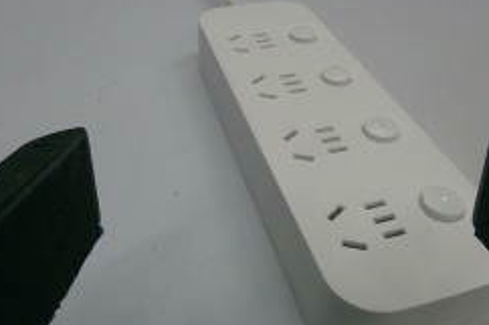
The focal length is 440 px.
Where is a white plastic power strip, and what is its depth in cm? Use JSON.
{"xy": [362, 194], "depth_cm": 15.3}
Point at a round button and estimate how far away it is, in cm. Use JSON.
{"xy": [441, 200], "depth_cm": 14.8}
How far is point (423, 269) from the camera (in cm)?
13.1
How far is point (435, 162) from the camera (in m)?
0.166
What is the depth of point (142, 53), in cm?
28.5
